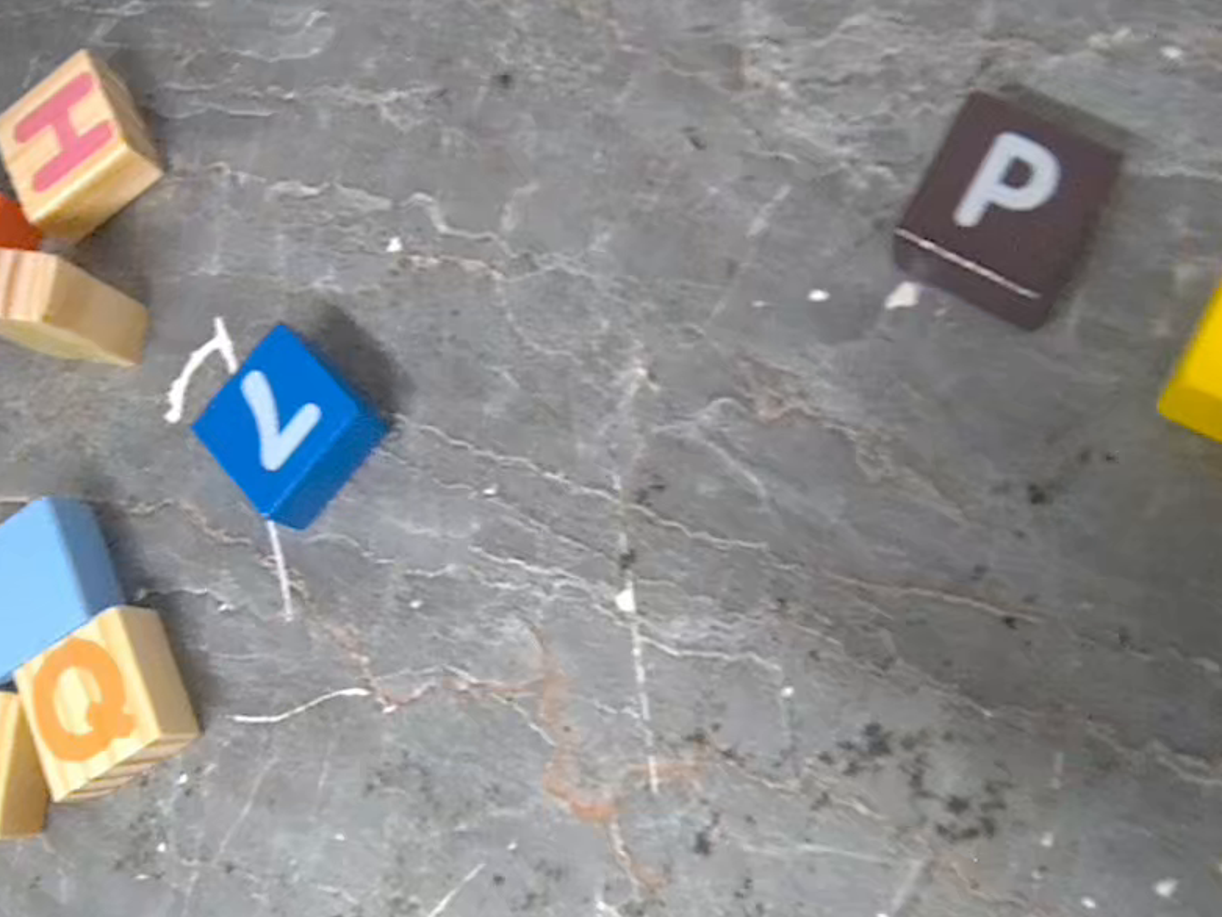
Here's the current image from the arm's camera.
Is the breadth of the blue cube located at (290, 429) smaller than 50 mm?

yes

Looking at this photo, what's the depth of the blue cube located at (290, 429) in millimetres?

220 mm

